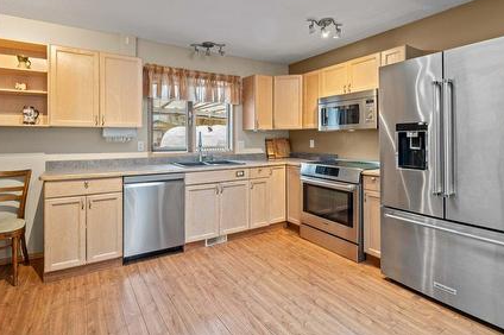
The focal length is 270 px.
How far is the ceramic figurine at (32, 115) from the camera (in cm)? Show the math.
Edge pixels: (31, 105), (31, 125)
Real span ≈ 19.6 cm
Apparent span = 125 − 105 = 20 px
Distance = focal length × real span / apparent span = 270 × 19.6 / 20 = 264.6 cm
